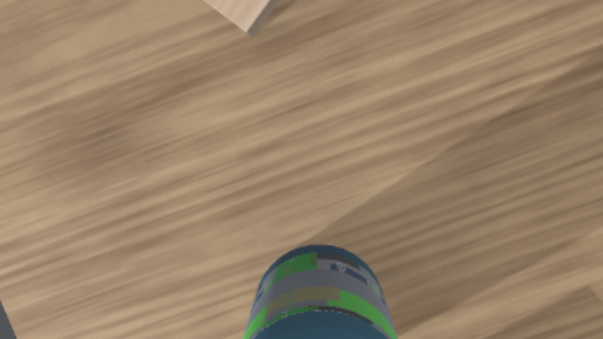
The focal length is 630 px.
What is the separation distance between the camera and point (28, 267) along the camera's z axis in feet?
0.98

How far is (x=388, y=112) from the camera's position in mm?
284

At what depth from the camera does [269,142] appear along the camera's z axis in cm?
28.8

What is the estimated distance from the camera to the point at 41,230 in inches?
11.63

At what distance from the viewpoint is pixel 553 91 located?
28.1 cm

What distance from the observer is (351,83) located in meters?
0.28
